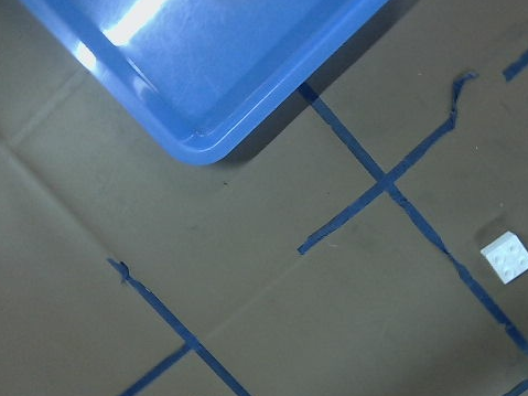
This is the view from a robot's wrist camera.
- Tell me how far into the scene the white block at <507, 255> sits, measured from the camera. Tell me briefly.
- Maybe 17.6 inches.
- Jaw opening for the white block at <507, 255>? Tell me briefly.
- Best guess: 1.3 inches.
